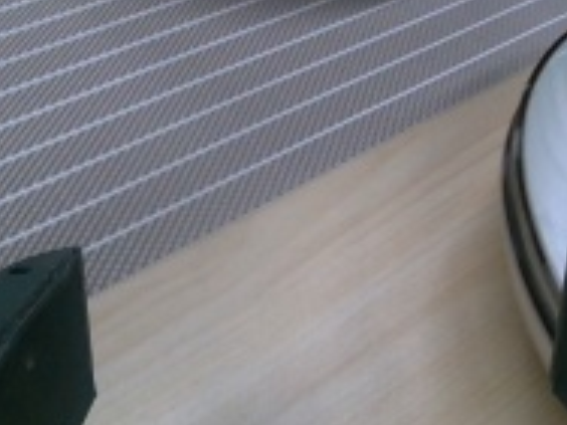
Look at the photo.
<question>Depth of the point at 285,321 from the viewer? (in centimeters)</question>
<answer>15.8 centimeters.</answer>
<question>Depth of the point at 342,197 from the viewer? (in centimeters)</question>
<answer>18.4 centimeters.</answer>
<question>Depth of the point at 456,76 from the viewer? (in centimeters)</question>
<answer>22.0 centimeters.</answer>
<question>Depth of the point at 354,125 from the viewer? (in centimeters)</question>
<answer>20.1 centimeters.</answer>
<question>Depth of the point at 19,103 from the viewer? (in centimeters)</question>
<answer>19.3 centimeters.</answer>
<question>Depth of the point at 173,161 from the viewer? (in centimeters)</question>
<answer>18.5 centimeters.</answer>
